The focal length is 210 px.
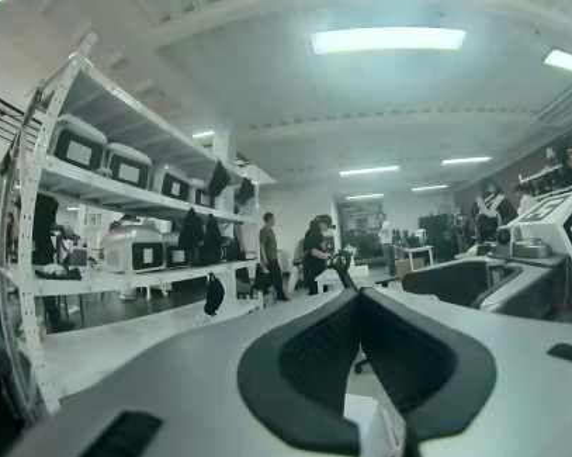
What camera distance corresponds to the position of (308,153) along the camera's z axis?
152.99 inches

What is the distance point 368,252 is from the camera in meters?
4.995

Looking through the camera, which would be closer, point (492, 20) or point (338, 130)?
point (492, 20)

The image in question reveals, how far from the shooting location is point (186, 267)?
161.3cm

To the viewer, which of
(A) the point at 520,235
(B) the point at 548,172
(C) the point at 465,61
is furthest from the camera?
(B) the point at 548,172

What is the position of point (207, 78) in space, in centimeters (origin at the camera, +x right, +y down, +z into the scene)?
(-94.4, -153.8, 198.3)

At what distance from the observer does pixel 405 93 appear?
1958mm

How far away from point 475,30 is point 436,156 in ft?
10.929

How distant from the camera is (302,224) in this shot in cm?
530.3

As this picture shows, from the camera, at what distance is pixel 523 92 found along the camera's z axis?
1293 millimetres

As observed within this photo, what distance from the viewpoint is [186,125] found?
3686 millimetres

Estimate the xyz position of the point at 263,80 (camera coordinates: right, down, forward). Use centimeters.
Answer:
(-33.1, -156.6, 202.2)

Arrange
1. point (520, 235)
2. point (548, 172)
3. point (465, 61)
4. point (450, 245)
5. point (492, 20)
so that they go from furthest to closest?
point (450, 245)
point (548, 172)
point (465, 61)
point (492, 20)
point (520, 235)

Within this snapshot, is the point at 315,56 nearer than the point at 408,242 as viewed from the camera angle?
Yes

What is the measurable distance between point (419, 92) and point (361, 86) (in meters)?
0.768

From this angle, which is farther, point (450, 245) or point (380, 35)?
point (450, 245)

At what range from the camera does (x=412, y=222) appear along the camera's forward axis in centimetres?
462.2

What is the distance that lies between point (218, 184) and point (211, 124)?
131.8 cm

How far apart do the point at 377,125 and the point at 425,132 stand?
1.053 m

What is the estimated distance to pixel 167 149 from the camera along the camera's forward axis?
4.949 feet

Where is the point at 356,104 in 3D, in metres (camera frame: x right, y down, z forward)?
(0.842, -1.601, 2.331)

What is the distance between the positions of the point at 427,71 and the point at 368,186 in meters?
3.351

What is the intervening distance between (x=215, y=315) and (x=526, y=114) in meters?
5.037
